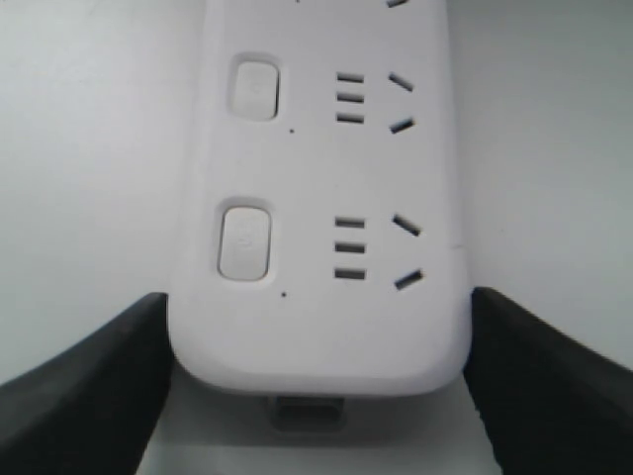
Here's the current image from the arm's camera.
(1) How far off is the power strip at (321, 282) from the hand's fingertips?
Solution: about 18 mm
